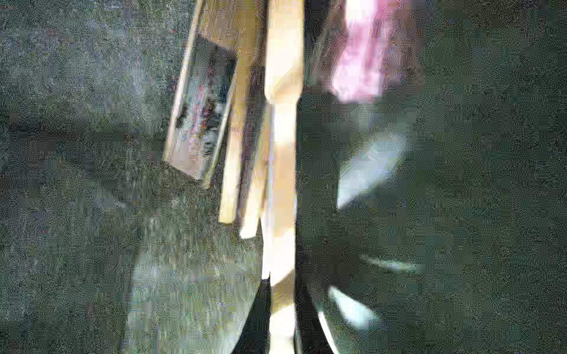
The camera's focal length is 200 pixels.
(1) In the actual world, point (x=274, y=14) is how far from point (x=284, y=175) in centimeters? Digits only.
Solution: 5.0
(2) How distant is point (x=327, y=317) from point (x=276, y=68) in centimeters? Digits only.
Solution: 10.2
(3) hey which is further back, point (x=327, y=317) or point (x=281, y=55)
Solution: point (x=327, y=317)
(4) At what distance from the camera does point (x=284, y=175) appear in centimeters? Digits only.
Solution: 6.9
